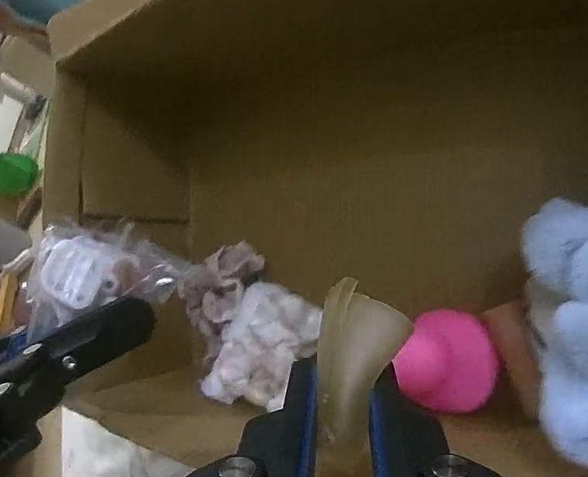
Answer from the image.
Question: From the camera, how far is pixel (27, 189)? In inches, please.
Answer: 77 in

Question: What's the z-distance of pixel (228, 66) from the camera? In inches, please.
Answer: 10 in

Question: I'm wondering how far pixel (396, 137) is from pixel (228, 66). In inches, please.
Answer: 4 in

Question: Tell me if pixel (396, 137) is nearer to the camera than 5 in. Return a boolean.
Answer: False

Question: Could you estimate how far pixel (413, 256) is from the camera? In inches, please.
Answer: 8 in

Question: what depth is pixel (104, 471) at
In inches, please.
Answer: 12 in

